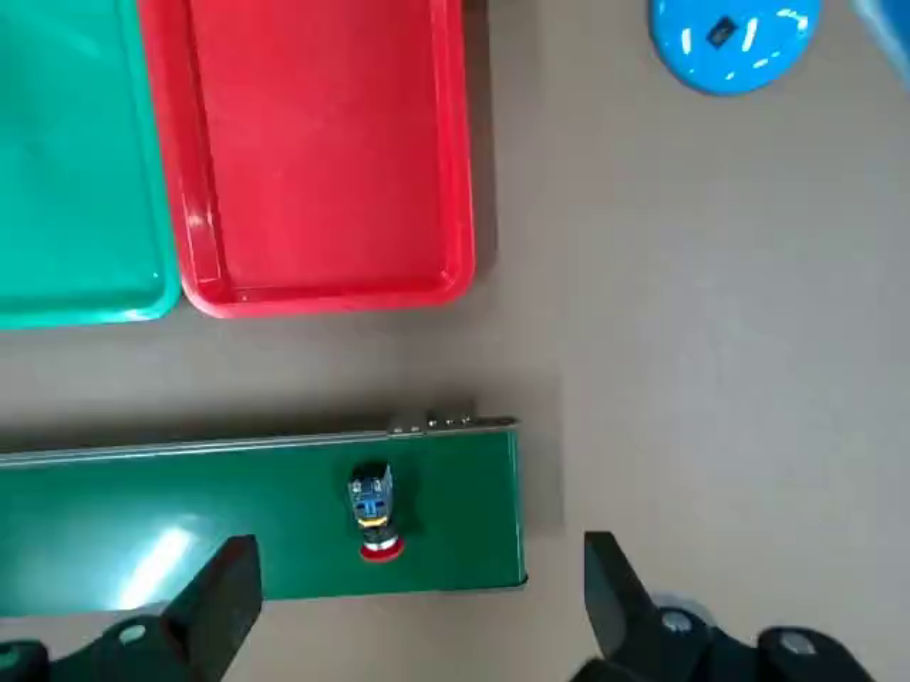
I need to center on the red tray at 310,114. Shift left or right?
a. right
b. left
b
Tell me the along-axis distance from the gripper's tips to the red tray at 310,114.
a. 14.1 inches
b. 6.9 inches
a
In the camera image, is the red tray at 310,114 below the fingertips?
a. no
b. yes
a
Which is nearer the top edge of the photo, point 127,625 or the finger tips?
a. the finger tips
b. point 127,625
a
